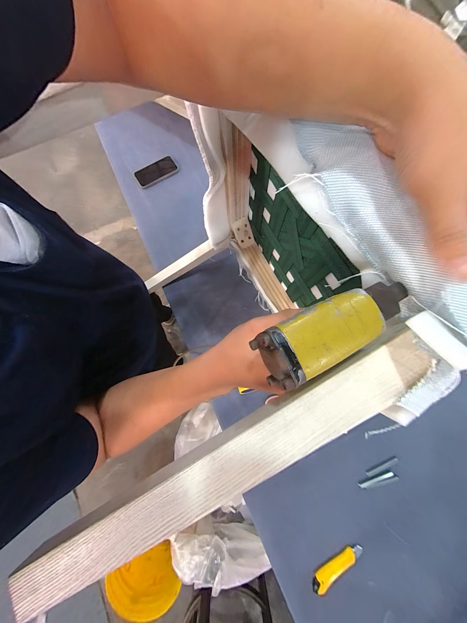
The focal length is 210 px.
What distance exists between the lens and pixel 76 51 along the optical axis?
0.17 m

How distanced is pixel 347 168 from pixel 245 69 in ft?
0.38

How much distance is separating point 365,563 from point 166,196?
1.29m

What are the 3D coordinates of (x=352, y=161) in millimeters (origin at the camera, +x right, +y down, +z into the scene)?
(108, -136, 191)

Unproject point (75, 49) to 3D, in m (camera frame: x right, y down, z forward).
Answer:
(-0.127, -0.211, 0.169)

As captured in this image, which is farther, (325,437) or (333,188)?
(333,188)

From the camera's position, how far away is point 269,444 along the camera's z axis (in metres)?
0.16

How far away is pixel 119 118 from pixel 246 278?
0.83 metres

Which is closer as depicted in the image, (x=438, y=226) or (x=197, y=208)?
(x=438, y=226)

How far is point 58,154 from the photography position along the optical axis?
163.3 cm

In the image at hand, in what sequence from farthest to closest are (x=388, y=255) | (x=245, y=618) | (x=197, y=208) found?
(x=245, y=618)
(x=197, y=208)
(x=388, y=255)

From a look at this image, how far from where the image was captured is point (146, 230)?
771 millimetres

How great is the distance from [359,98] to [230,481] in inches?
11.50

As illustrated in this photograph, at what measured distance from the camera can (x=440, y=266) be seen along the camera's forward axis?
0.16m

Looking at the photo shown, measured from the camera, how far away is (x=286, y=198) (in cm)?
38.5

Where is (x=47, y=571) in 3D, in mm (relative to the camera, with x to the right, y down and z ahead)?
(-129, 180, 145)

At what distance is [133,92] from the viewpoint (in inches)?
9.38

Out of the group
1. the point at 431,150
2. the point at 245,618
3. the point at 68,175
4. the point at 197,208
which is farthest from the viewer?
the point at 68,175

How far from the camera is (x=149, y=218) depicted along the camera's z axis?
2.535ft

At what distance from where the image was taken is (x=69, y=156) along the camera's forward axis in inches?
64.74

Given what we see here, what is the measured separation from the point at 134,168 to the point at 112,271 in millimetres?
664

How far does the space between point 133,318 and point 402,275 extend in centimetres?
40.4

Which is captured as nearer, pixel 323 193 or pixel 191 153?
pixel 323 193
